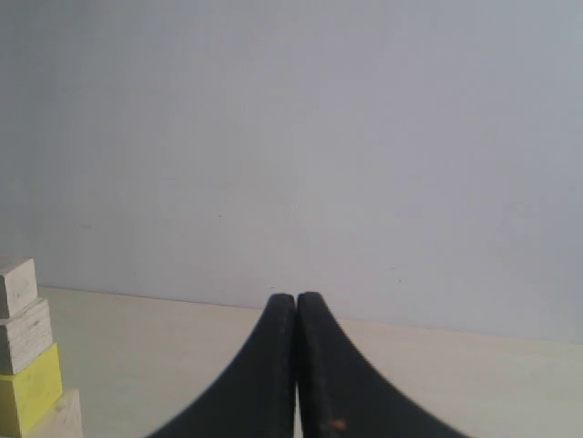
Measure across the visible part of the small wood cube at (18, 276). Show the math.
True size ≈ 4.6 cm
Opposite edges: (18, 258), (18, 311)
Size in the image = 311 - 258 = 53 px
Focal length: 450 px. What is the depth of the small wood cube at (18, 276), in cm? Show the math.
Distance from the camera = focal length × true size / size in the image = 450 × 4.6 / 53 = 39.1 cm
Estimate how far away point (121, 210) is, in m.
0.78
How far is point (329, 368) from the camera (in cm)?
8.1
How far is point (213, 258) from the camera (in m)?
0.78
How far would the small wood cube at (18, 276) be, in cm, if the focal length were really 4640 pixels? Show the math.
Distance from the camera = focal length × true size / size in the image = 4640 × 4.6 / 53 = 402.7 cm
